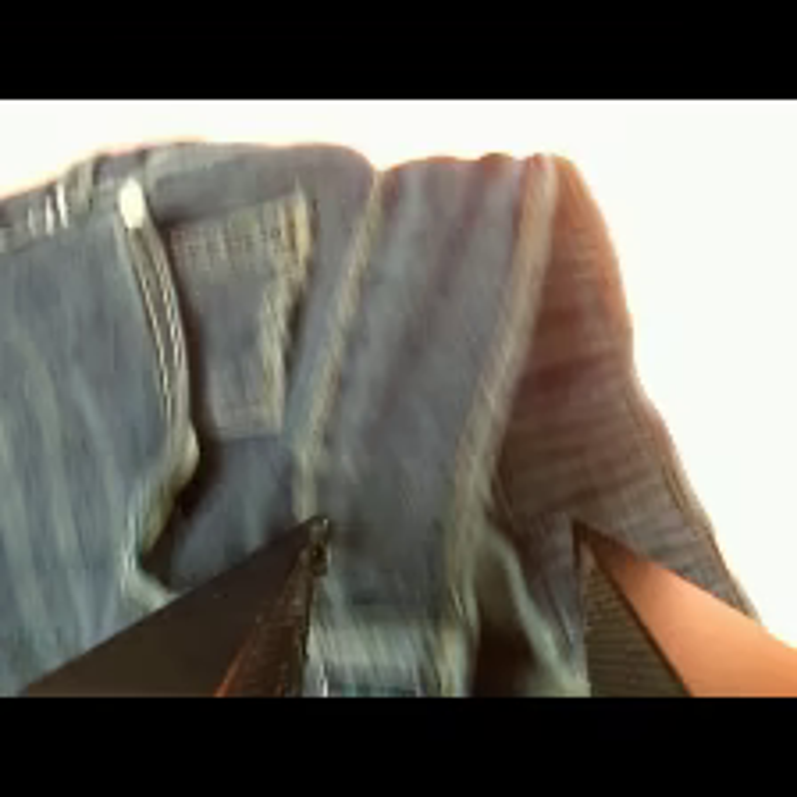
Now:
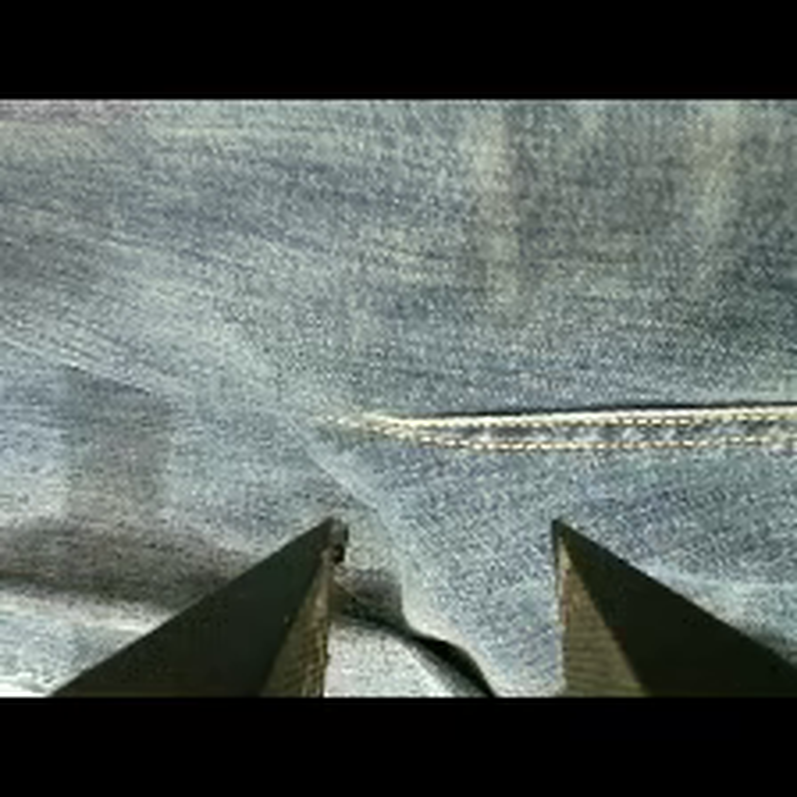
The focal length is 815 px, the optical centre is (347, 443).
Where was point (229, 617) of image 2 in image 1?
on the gripper
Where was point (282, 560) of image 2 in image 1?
on the gripper
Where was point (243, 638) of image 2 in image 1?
on the gripper
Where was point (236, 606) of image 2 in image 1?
on the gripper
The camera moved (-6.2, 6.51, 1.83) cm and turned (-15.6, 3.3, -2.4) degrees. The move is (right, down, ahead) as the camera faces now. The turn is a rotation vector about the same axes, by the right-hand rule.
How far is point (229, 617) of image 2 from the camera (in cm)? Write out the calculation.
Match in image 1: it moves with the camera, so can't triangulate
Depth by eye ≈ 11.9 cm
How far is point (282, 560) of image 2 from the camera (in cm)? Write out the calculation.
Match in image 1: it moves with the camera, so can't triangulate
Depth by eye ≈ 14.3 cm
